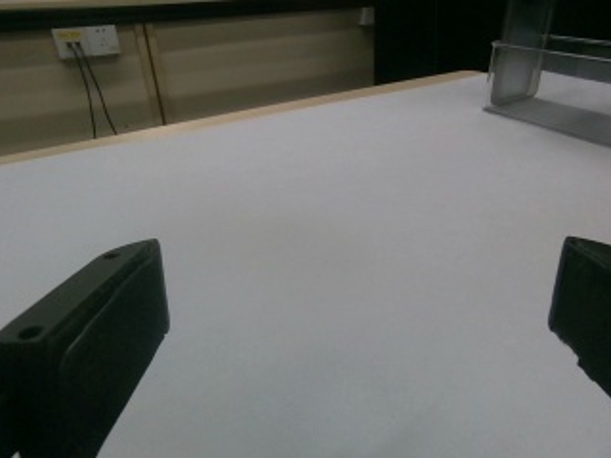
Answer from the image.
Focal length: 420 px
dist the point at (566, 229) to the point at (541, 357)? Use m.
Answer: The distance from the point at (566, 229) to the point at (541, 357) is 0.120 metres.
Is the point at (220, 96) or is the point at (359, 187) the farther one from the camera?
Answer: As for the point at (220, 96) and the point at (359, 187), the farther away is the point at (220, 96).
How much distance separates the camera from the point at (186, 50)? Use m.
Answer: Seen from the camera, the point at (186, 50) lies at a depth of 1.446 metres.
Tell me by how much the point at (369, 144) is farther from the camera than the point at (566, 229). Use m.
Answer: From the camera, the point at (369, 144) is more distant than the point at (566, 229) by 0.133 metres.
Which object has the greater depth, the point at (541, 357) or the point at (73, 229)?
Answer: In this photo, of the point at (541, 357) and the point at (73, 229), the more distant one is the point at (73, 229).
Can you measure the point at (359, 187) to the point at (220, 96)? Use m.
Answer: The Euclidean distance from the point at (359, 187) to the point at (220, 96) measures 1.407 metres.
